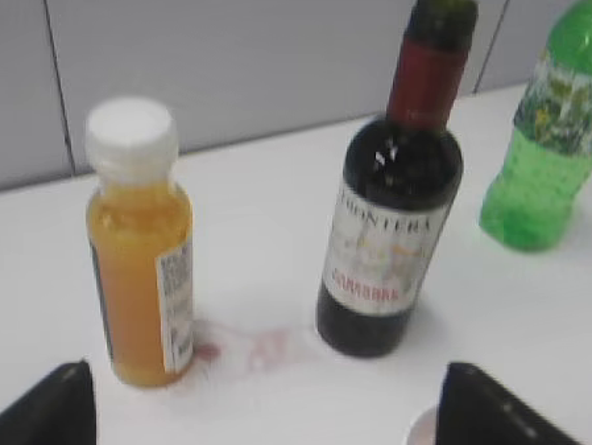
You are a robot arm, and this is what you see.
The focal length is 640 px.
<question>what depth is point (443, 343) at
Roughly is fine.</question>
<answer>0.42 m</answer>
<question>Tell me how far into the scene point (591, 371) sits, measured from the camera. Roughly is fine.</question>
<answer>0.42 m</answer>
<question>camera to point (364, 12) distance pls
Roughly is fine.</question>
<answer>0.54 m</answer>
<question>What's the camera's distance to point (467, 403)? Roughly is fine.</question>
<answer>0.10 m</answer>
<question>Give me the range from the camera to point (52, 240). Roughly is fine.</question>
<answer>0.46 m</answer>
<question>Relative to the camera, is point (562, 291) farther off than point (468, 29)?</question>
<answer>yes</answer>
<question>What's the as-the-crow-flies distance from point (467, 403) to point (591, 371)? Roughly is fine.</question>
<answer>0.36 m</answer>
